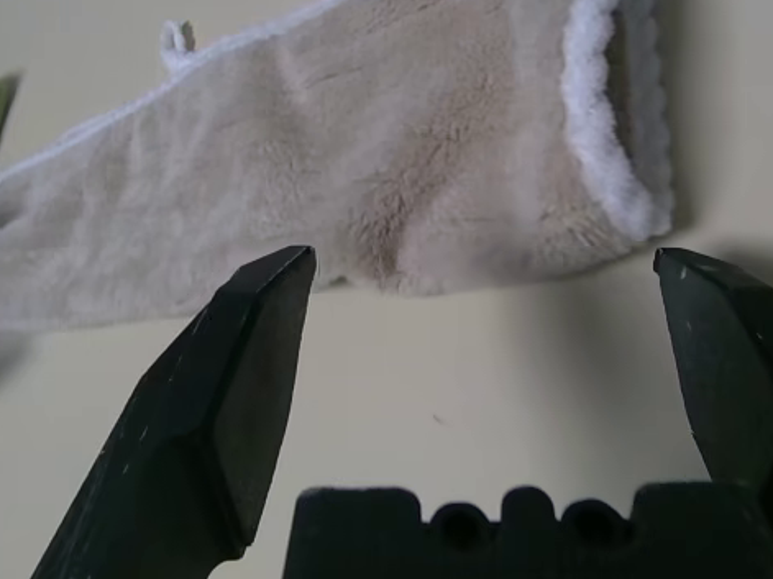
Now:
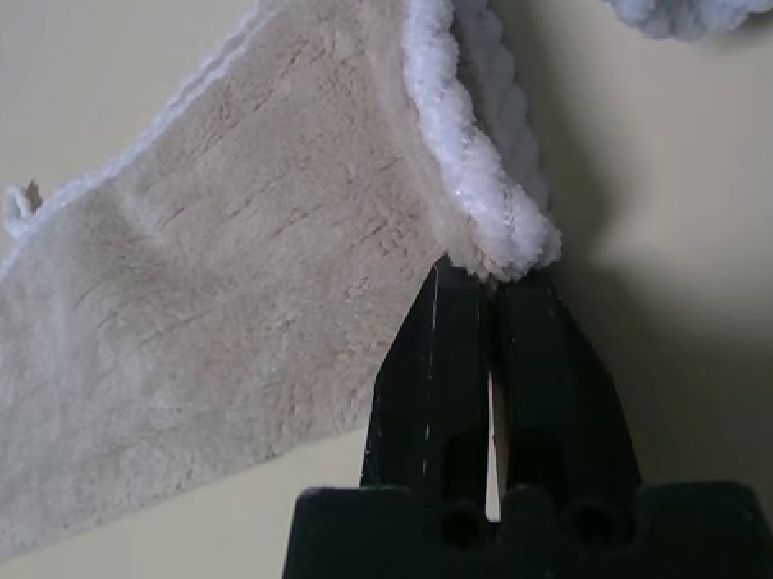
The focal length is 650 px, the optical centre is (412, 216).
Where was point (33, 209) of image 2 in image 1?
[188, 46]
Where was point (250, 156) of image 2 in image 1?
[409, 47]
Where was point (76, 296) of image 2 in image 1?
[226, 127]
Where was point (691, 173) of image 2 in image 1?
out of view
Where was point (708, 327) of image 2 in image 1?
[753, 274]
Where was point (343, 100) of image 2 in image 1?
[504, 21]
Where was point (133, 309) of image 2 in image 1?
[276, 149]
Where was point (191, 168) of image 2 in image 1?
[353, 44]
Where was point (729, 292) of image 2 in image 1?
out of view
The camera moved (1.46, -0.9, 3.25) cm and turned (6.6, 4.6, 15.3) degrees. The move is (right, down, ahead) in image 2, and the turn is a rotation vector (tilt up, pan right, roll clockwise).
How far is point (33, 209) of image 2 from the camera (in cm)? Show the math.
Same point in image 1: (188, 46)
Lens distortion: small
With the camera's turn undone = (188, 46) rotated by (-6.6, -4.6, -15.3) degrees = (105, 191)
Disparity in x = 105 - 33 = 72 px
Pixels from centre = 105 - 412 = -307 px
Depth = (focal length * move right - pixels from centre * move ahead) / disparity = (650 * 1.46 - (-307) * 3.25) / 72 = (949 - (-997.75)) / 72 = 1946.75 / 72 = 27.0 cm
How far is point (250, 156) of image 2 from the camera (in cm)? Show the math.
Same point in image 1: (409, 47)
Lens distortion: small
With the camera's turn undone = (409, 47) rotated by (-6.6, -4.6, -15.3) degrees = (324, 137)
Disparity in x = 324 - 250 = 74 px
Pixels from centre = 324 - 412 = -88 px
Depth = (focal length * move right - pixels from centre * move ahead) / disparity = (650 * 1.46 - (-88) * 3.25) / 74 = (949 - (-286)) / 74 = 1235 / 74 = 16.7 cm
